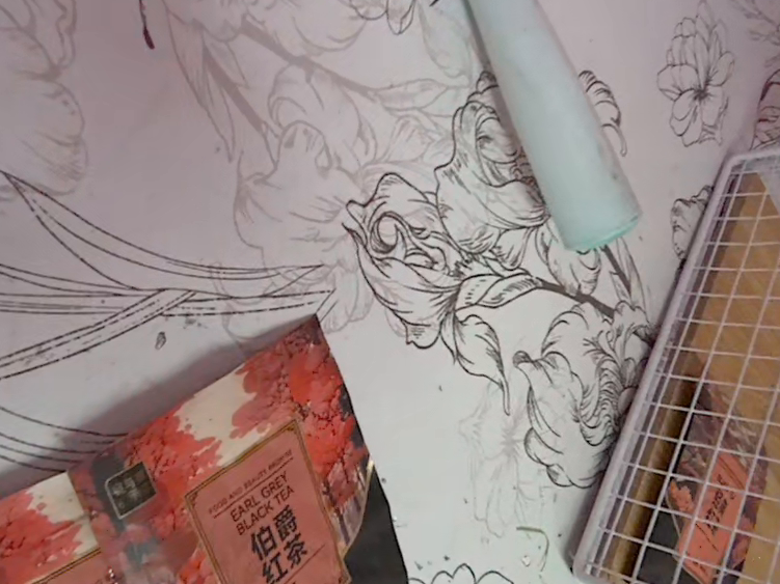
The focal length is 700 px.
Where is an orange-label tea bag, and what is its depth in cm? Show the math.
Location: (260, 505)
Opposite edges: (214, 567), (329, 521)
Size in pixels = sqrt((329 - 214)**2 + (567 - 521)**2) = 124 px
Real size ~ 3.4 cm
Distance from the camera = focal length * real size / size in pixels = 700 * 3.4 / 124 = 19.2 cm
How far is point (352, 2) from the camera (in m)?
0.208
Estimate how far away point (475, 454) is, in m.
0.233
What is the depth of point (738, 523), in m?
0.291
